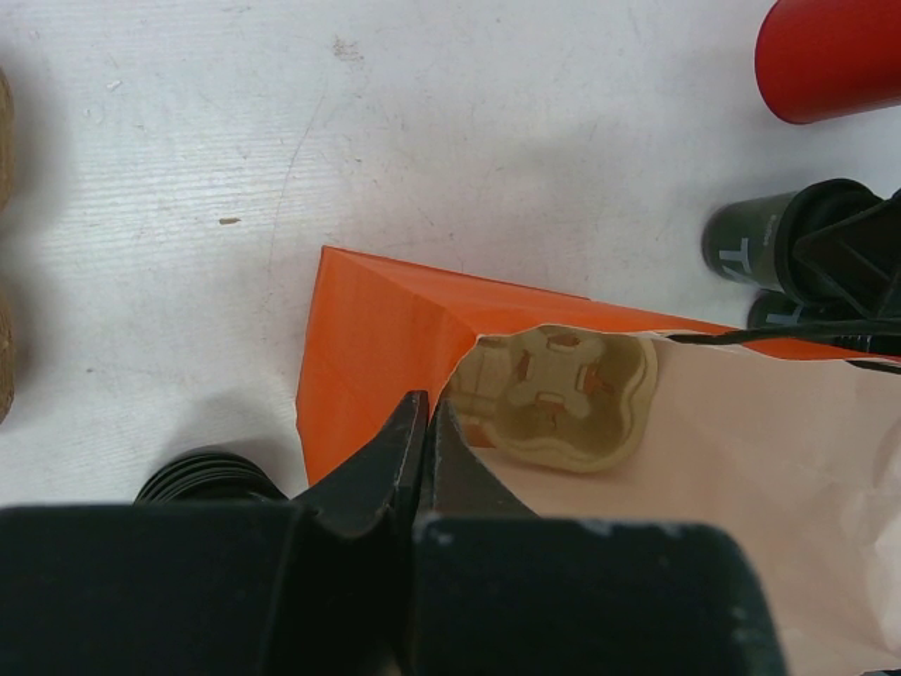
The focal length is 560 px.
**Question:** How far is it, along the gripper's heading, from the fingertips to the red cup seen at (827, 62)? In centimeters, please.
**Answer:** 32.9

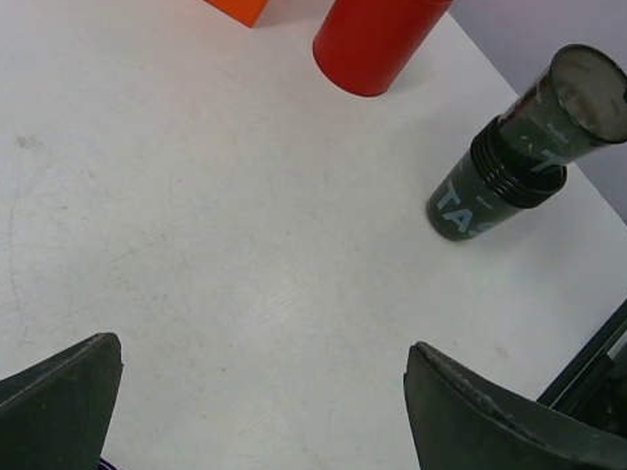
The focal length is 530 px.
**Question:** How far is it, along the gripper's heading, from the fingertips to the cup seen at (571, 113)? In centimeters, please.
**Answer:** 28.2

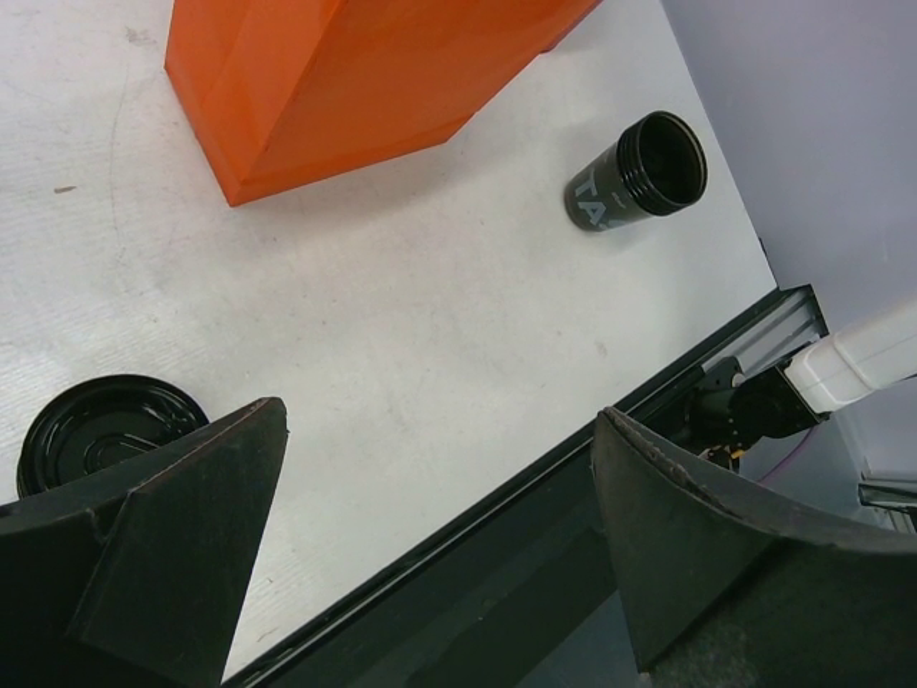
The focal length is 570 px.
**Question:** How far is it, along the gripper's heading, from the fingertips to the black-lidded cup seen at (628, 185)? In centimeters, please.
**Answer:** 34.7

